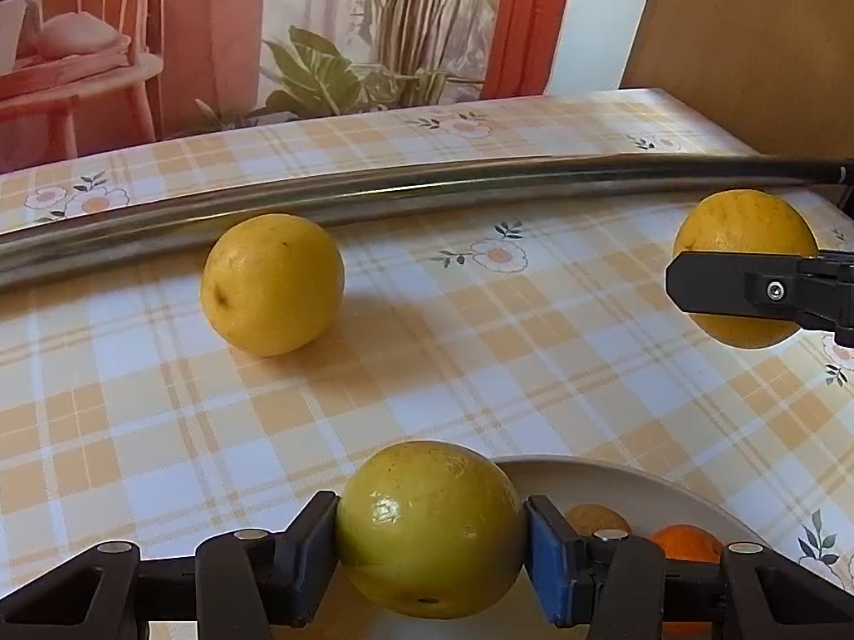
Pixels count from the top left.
(1) To place a cup beside the yellow lemon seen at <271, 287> on the side away from the larger fruit seen at <432, 530>, should it go left or right of the yellow lemon in the image?
Solution: Left.
(2) Picture a shutter sliding up over the image from the bottom. Which gets covered first: the larger fruit seen at <432, 530> or the yellow lemon?
Solution: The larger fruit.
(3) Which side edge of the image, left or right, would the yellow lemon reach if pushed sideways along the longest route out?
Solution: Right.
(4) Discarding the one that sits higher in the picture, which of the larger fruit seen at <432, 530> or the yellow lemon is kept?
Solution: The larger fruit.
